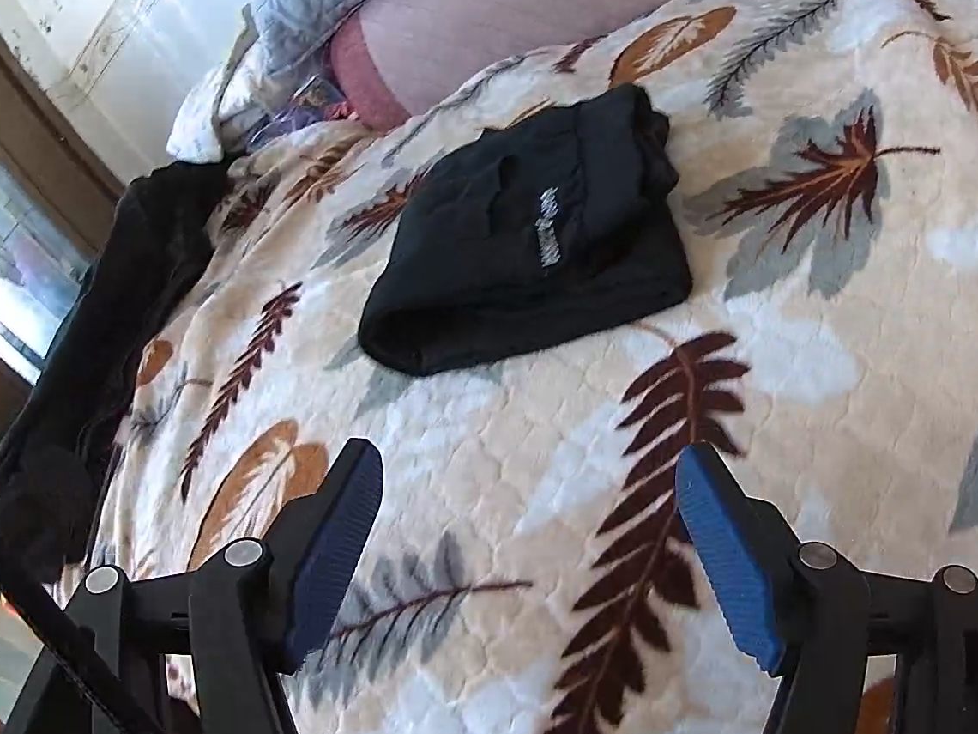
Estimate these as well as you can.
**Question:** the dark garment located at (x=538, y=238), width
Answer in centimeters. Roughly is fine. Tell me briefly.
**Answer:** Maybe 16 cm.

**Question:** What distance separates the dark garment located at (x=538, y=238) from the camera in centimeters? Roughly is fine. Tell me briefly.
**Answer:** Somewhere near 27 cm.

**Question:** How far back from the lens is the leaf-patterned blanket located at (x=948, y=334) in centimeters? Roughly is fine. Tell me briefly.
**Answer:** Close to 16 cm.

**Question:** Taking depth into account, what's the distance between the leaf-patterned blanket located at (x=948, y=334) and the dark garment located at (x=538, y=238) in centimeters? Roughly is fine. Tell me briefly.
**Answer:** Approximately 20 cm.

